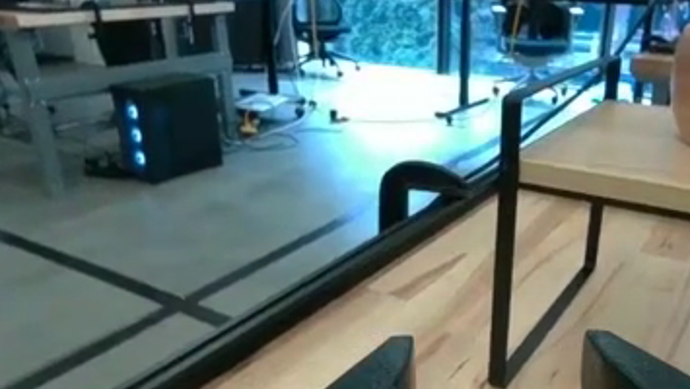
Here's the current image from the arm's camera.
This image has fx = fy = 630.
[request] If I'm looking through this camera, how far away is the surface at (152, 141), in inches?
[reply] 127.6 inches
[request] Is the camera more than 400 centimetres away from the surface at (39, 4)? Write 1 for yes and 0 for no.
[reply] 0
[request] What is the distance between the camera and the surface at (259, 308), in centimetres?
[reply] 44.8 centimetres
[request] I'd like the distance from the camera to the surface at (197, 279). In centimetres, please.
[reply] 229.5 centimetres
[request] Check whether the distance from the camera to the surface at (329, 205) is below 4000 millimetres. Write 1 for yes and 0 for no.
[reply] 1
